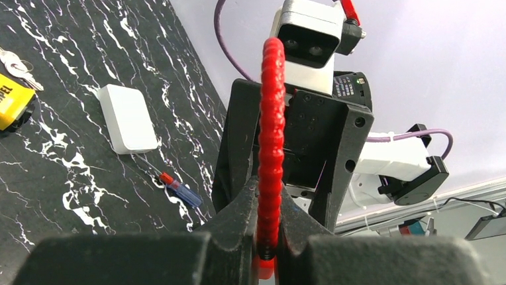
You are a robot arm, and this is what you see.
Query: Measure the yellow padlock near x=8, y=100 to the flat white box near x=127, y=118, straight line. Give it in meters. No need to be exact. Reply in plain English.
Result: Taking depth into account, the yellow padlock near x=8, y=100 and the flat white box near x=127, y=118 are 0.16 m apart.
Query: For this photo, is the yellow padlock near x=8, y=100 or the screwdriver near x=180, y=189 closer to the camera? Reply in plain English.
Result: Between the yellow padlock near x=8, y=100 and the screwdriver near x=180, y=189, the one closer to the camera is the yellow padlock.
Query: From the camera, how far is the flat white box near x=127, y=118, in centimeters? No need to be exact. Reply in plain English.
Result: The distance between the lens and the flat white box near x=127, y=118 is 43 cm.
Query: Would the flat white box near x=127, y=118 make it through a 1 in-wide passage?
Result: No.
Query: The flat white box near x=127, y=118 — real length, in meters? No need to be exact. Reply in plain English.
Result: Physically, the flat white box near x=127, y=118 is about 0.11 m in length.
